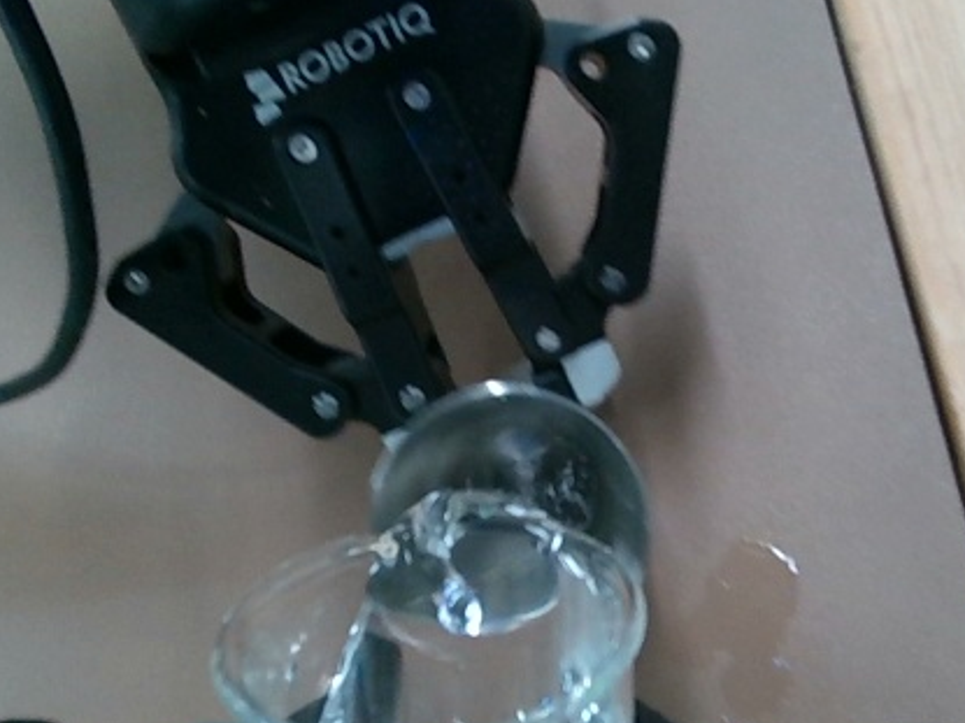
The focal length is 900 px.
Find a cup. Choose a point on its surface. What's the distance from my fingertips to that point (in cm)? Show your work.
Where the fingertips would meet: at (495, 675), depth ≈ 16.4 cm
Cup: at (431, 717), depth ≈ 12.1 cm
Forward = object depth - fingertip depth = 12.1 - 16.4 = -4.3 cm
Right of the fingertips ≈ -0.6 cm
Down from the fingertips ≈ -1.0 cm
Distance = √(forward² + right² + down²) = √((-4.3)² + (-0.6)² + (-1.0)²) = 4.5 cm
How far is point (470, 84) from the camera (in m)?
0.167
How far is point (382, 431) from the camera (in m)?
0.185
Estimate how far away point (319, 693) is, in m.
0.121
